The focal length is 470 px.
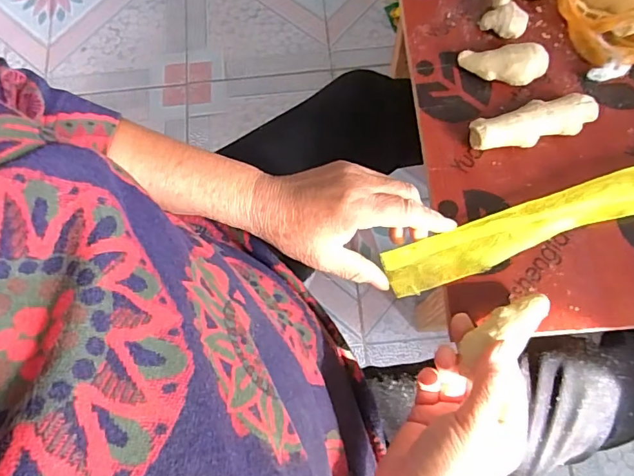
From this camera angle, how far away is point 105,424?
0.141 m

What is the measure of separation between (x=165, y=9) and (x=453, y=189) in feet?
2.999

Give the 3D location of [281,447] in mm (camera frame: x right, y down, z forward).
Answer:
(-16, 92, 205)

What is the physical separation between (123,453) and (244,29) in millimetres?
1032

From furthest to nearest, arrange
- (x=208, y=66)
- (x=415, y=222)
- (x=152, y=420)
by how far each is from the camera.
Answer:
(x=208, y=66) > (x=415, y=222) > (x=152, y=420)

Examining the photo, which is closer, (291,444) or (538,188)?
(291,444)

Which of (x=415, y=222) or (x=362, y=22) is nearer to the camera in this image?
(x=415, y=222)

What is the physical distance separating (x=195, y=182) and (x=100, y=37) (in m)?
0.886

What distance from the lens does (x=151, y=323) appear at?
0.564 feet

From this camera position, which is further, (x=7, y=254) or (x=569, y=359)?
(x=569, y=359)

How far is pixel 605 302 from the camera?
14.33 inches

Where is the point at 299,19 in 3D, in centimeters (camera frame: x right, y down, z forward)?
(-3.9, -48.5, 104.1)

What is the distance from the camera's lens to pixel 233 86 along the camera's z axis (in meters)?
0.997

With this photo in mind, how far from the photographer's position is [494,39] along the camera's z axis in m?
0.440

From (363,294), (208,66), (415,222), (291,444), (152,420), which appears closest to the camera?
(152,420)

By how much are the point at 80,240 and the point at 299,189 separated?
0.191 m

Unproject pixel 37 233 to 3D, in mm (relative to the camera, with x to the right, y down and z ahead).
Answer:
(-101, -2, 169)

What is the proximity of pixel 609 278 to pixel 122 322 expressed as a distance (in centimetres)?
36.3

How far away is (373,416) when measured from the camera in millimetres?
365

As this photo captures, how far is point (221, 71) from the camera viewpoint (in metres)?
1.002

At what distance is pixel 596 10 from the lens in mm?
428

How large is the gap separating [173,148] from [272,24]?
2.593ft

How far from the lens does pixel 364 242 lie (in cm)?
88.8
